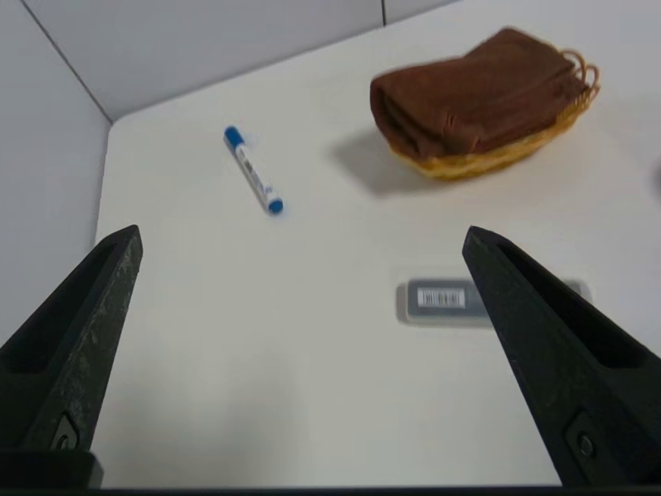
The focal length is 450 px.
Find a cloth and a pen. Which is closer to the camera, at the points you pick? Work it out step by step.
Cloth: pixel (460, 105), depth ≈ 34.6 cm
Pen: pixel (270, 200), depth ≈ 44.8 cm
Comparison: 34.6 < 44.8
Answer: cloth
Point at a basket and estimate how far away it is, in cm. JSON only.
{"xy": [450, 167], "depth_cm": 37.6}
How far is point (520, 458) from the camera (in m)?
0.29
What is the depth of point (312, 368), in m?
0.36
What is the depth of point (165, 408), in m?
0.38
